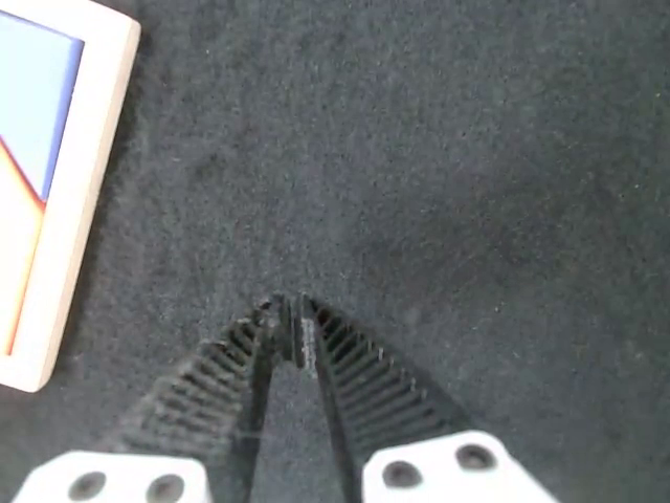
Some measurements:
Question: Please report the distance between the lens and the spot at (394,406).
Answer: 3.6 in.

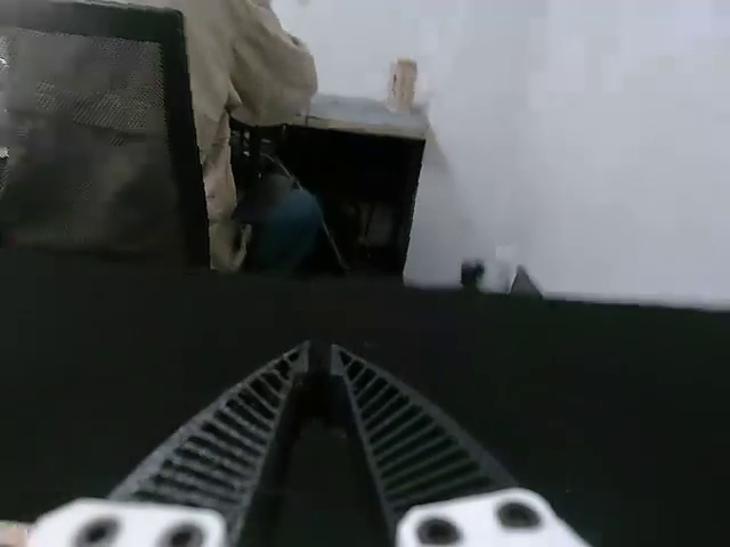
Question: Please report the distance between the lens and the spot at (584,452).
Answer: 12.6 in.

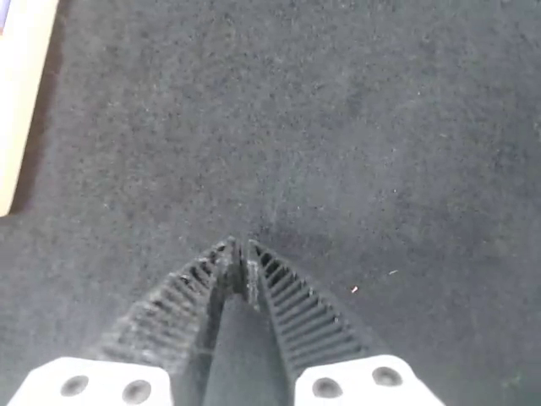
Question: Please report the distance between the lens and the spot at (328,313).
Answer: 3.7 in.

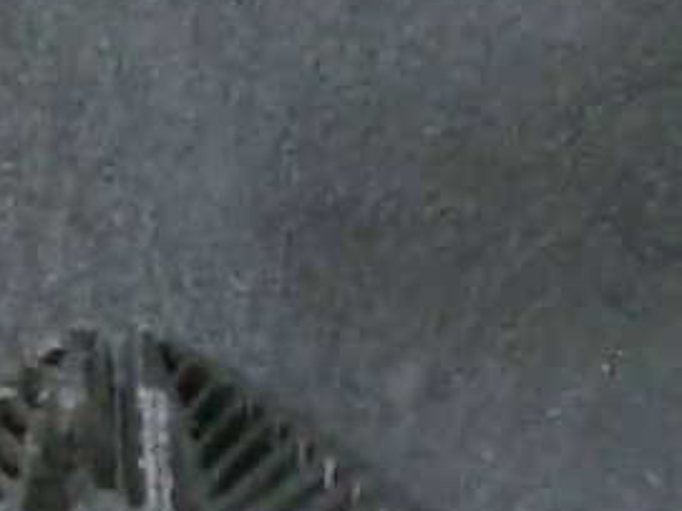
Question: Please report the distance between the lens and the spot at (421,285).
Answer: 6.5 in.

